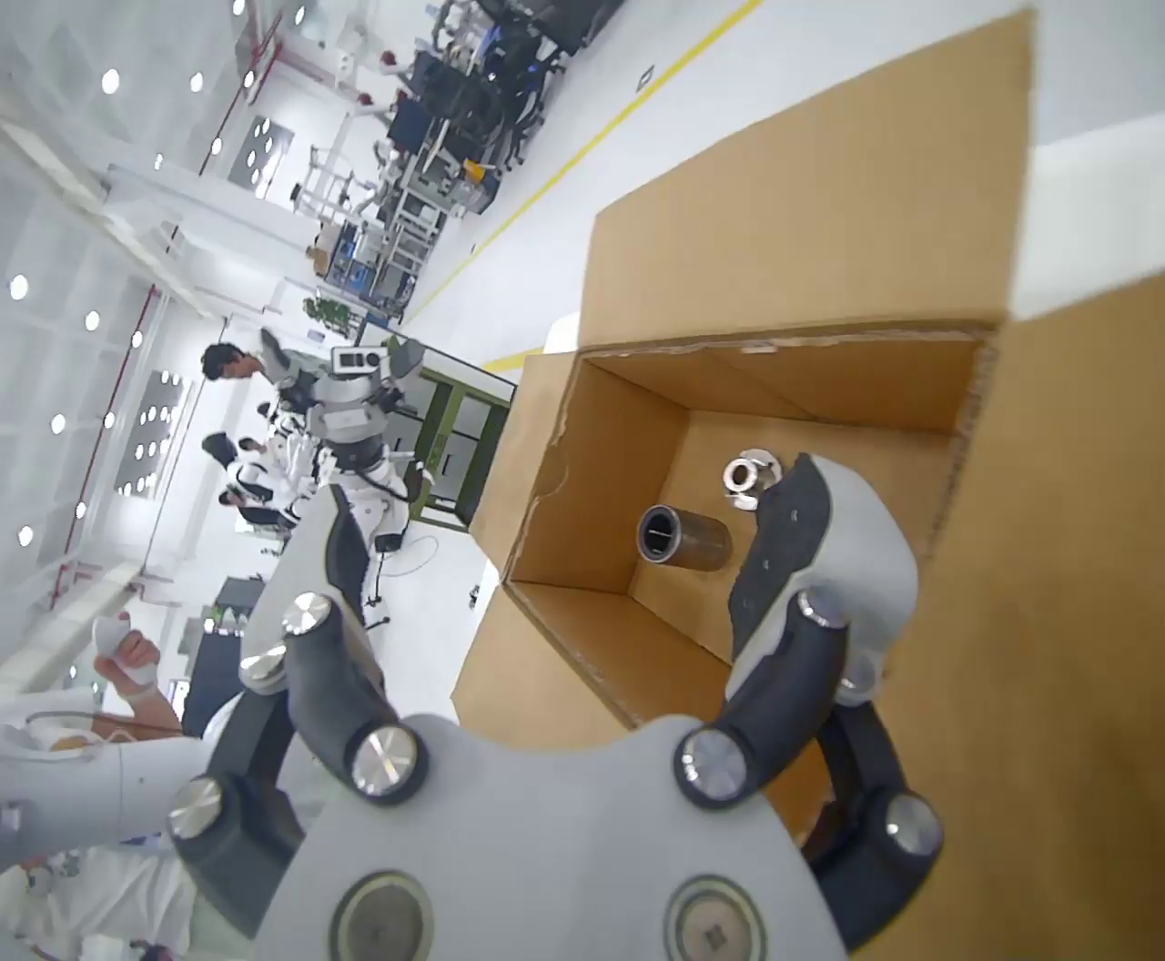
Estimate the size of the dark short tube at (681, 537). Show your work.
Physical span ≈ 8.4 cm
Edges: (638, 530), (731, 545)
Span in pixels = √((731 − 638)² + (545 − 530)²) = 94 px
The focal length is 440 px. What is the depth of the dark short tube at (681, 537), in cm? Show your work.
Distance = focal length × physical span / span in pixels = 440 × 8.4 / 94 = 39.3 cm
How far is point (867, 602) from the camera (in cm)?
7.3
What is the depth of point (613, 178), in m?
2.166
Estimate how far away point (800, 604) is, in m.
0.071
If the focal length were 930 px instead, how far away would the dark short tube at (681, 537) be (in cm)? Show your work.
Distance = focal length × physical span / span in pixels = 930 × 8.4 / 94 = 83.1 cm
